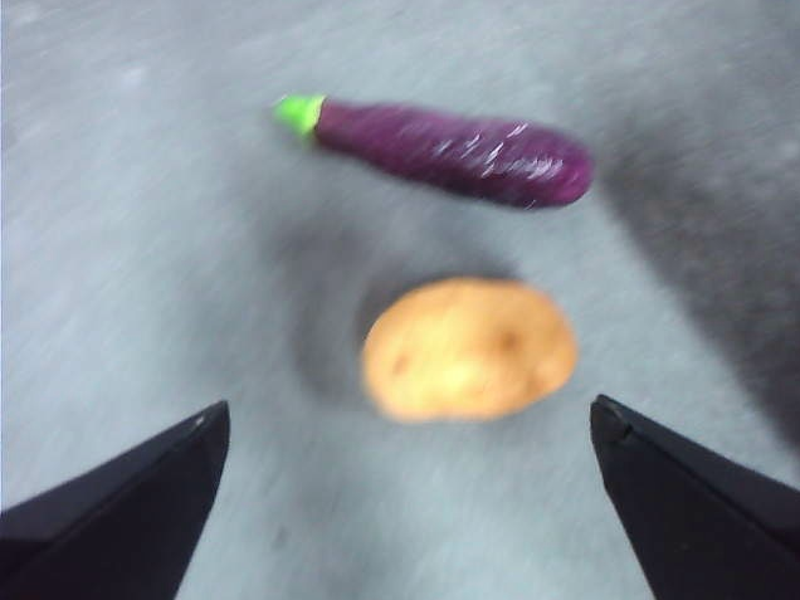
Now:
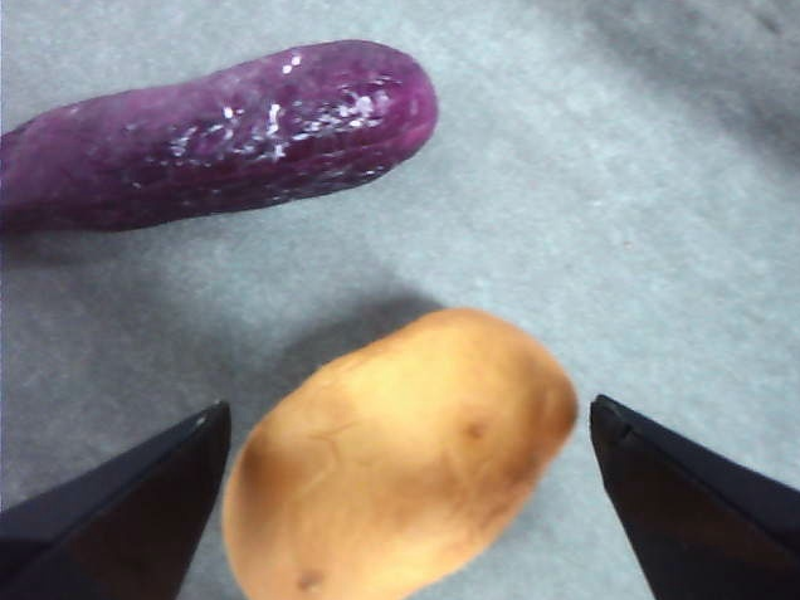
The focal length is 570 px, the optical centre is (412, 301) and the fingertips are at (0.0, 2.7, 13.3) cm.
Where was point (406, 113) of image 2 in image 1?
[568, 179]
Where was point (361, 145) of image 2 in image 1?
[533, 185]
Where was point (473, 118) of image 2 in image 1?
[612, 203]
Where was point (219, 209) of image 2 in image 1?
[441, 189]
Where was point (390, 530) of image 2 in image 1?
[451, 357]
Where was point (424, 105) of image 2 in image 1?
[581, 179]
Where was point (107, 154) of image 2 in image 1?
[405, 138]
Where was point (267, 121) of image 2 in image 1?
[491, 152]
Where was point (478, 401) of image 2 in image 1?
[519, 327]
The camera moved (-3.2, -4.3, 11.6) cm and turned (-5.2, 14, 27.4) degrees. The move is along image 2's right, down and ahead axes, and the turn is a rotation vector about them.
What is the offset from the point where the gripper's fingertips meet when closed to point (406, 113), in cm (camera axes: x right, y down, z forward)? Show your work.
In image 1: (568, 179)
Lens distortion: small
Without the rotation = (568, 179) rotated by (5.2, -14, -27.4) degrees = (347, 103)
Parallax in x = 347 - 406 = -59 px
Pixels from centre = 347 - 412 = -65 px
Depth = (focal length × move right - pixels from centre × move ahead) / parallax = (570 × (-3.2) - (-65) × 11.6) / (-59) = (-1824 - (-754)) / (-59) = -1070 / (-59) = 18.1 cm
Right of the camera = (x - centre x) × depth / focal length = (406 - 412) × 18.1 / 570 = -0.2 cm
Down from the camera = (y - centre y) × depth / focal length = (113 - 301) × 18.1 / 570 = -6.0 cm
From the fingertips = (right, down, depth) - fingertips = (-0.2, -6.0, 18.1) - (0.0, 2.7, 13.3) = (-0.2, -8.7, 4.8) cm
Between the fingers? no
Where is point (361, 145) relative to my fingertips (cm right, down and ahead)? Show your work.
In image 1: (533, 185)
Lens distortion: small
Without the rotation = (533, 185) rotated by (5.2, -14, -27.4) degrees = (318, 122)
Parallax in x = 318 - 361 = -43 px
Pixels from centre = 318 - 412 = -94 px
Depth = (focal length × move right - pixels from centre × move ahead) / parallax = (570 × (-3.2) - (-94) × 11.6) / (-43) = (-1824 - (-1090.4)) / (-43) = -733.6 / (-43) = 17.1 cm
Right of the camera = (x - centre x) × depth / focal length = (361 - 412) × 17.1 / 570 = -1.5 cm
Down from the camera = (y - centre y) × depth / focal length = (145 - 301) × 17.1 / 570 = -4.7 cm
From the fingertips = (right, down, depth) - fingertips = (-1.5, -4.7, 17.1) - (0.0, 2.7, 13.3) = (-1.5, -7.4, 3.8) cm
Between the fingers? no
